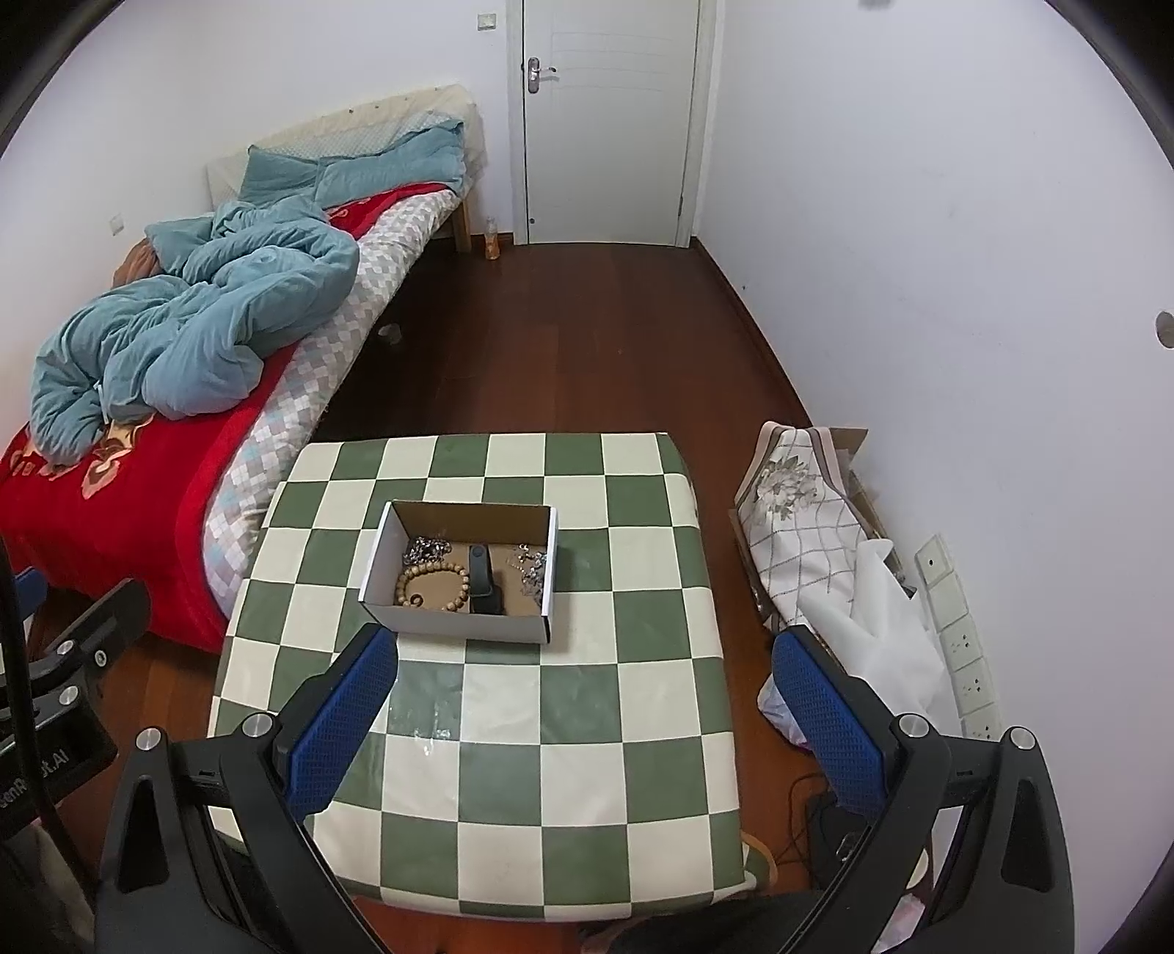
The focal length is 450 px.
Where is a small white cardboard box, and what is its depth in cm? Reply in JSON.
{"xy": [456, 624], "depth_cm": 40.5}
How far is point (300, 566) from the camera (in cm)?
47.5
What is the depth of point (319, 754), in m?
0.07
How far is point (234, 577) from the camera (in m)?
0.48
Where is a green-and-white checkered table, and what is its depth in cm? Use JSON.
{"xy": [588, 734], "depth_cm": 38.2}
